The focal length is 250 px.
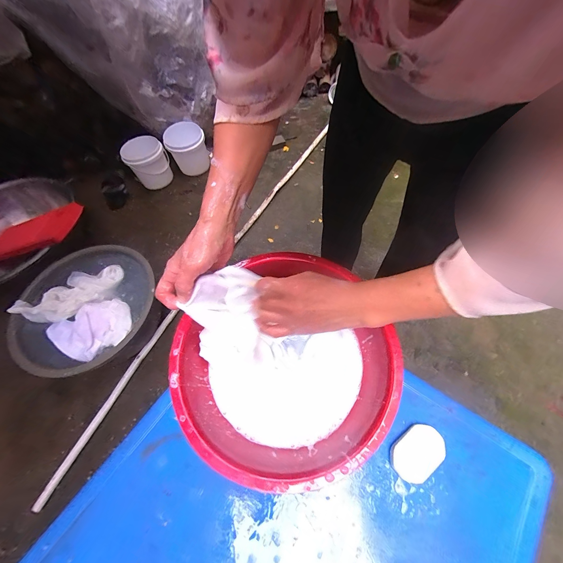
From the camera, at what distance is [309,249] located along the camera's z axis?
1176 mm

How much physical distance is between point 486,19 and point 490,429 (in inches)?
20.73

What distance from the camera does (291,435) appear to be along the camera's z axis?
1.315ft

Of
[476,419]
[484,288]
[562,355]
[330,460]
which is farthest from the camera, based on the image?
[562,355]

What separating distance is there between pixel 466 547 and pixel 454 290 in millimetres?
377

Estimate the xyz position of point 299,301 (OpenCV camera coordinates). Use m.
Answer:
(0.020, 0.023, 0.278)

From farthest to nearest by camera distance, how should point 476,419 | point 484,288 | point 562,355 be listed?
point 562,355
point 476,419
point 484,288

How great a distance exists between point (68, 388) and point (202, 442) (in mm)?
863

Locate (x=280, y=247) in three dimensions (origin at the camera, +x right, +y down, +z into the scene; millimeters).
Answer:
(-7, -160, 1184)

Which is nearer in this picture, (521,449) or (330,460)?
(330,460)

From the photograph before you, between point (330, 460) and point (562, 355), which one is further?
point (562, 355)

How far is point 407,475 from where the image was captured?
374mm

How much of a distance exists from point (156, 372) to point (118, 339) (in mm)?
213

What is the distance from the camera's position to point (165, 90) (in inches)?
46.64

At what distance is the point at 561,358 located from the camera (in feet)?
2.937

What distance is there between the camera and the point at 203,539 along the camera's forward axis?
369mm

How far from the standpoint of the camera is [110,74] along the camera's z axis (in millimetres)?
1050

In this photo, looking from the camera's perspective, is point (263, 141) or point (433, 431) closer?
point (263, 141)

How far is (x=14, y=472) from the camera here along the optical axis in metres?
0.810

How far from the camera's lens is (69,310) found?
0.903m

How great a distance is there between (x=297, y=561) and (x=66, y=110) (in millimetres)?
1697

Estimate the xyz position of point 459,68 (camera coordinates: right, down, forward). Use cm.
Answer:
(14.4, -17.3, 20.2)

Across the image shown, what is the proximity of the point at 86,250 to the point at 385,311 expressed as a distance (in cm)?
116.6
